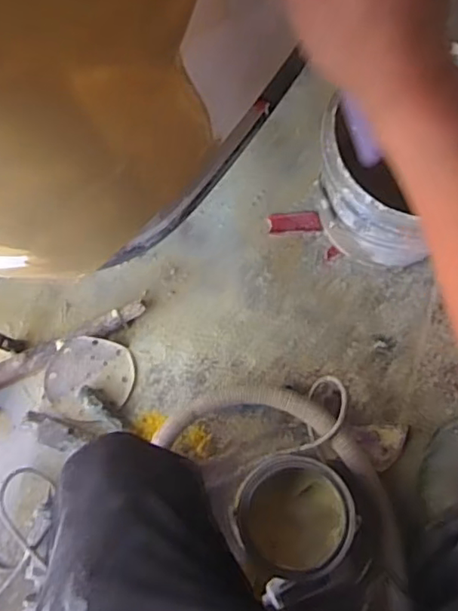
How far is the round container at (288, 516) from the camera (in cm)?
81.3
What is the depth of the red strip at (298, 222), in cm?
99.8
